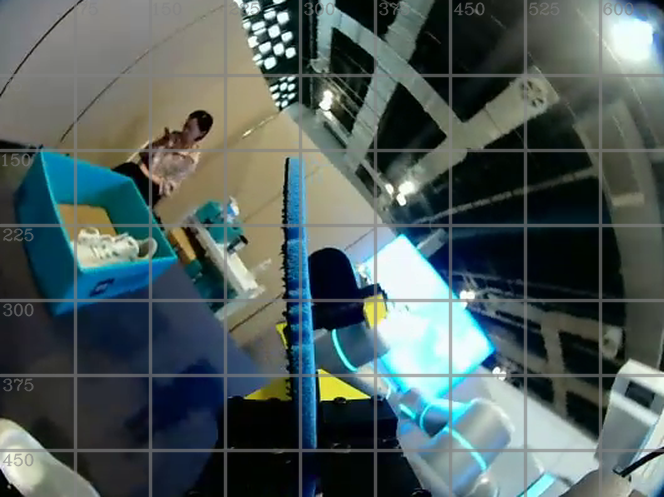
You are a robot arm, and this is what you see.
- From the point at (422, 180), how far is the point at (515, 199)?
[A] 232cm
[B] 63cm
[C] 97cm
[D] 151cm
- A
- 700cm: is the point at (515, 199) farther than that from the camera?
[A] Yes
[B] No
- B
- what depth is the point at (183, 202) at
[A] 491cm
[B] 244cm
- B
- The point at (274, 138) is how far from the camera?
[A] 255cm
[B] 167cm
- A
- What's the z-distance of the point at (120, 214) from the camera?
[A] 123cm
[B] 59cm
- B
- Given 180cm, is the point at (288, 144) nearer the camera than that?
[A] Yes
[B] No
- B
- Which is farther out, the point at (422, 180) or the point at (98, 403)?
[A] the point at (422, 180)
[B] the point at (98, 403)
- A
